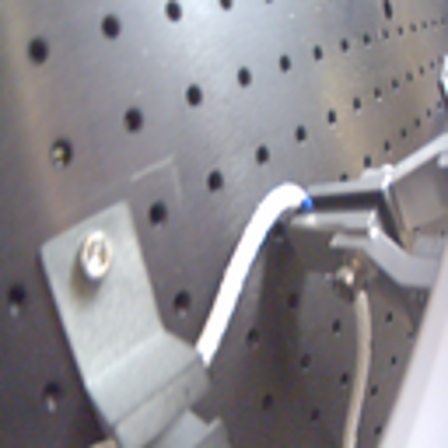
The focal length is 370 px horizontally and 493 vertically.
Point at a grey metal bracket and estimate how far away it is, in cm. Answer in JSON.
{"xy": [141, 379], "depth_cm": 9.5}
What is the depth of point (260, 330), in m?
0.147
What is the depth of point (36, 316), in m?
0.097
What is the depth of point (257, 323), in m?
0.146
